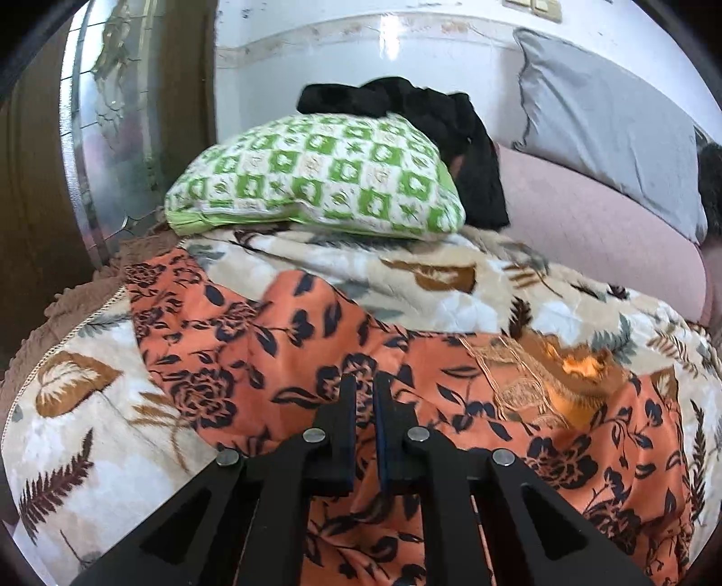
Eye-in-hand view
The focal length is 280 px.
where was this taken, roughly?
on a bed or sofa indoors

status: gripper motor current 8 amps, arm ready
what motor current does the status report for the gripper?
the gripper motor current is 8 amps.

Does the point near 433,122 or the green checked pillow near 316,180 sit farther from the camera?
The point near 433,122

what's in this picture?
a black gripper is pointed at an orange floral garment spread on a leaf-patterned blanket, with a green and white pillow, a grey cushion and some black fabric behind it.

